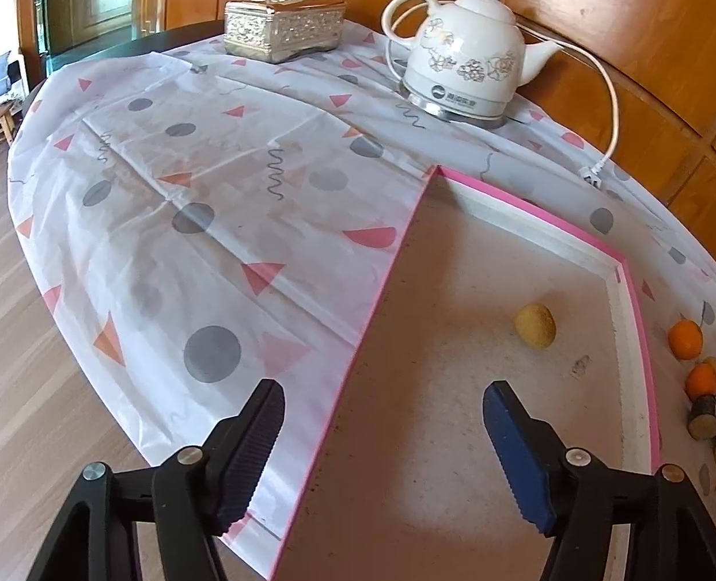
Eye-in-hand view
**Question:** I'm checking: the gold tissue box at pixel (282, 27) further than 0.76 m from the camera?
**Answer:** no

**Question:** Please estimate how far the surface at (644, 143) lies from the patterned tablecloth at pixel (166, 211). (Unit: meters) Leave out the unit.
**Answer:** 0.595

**Question:** Please report the distance between the lens and the white kettle at pixel (463, 57). (Unit: meters) Leave out the unit.
**Answer:** 0.331

**Question:** How far away does the patterned tablecloth at pixel (166, 211) sit from the point where this was shot in meters? Leave out the unit.
**Answer:** 0.217

**Question:** In terms of distance to the camera, which is greater: the surface at (152, 130) or the surface at (154, 400)?
**Answer:** surface at (152, 130)

**Question:** which is deeper the surface at (436, 4) or the surface at (415, 519)
**Answer:** surface at (436, 4)

**Question:** What's the distance from my viewpoint to the surface at (107, 192) in meters? Leave out the unit.
**Answer:** 0.218

**Question:** Please tell me the depth of the surface at (644, 143) as seen from the camera. (Unit: meters) Leave out the unit.
**Answer:** 0.362

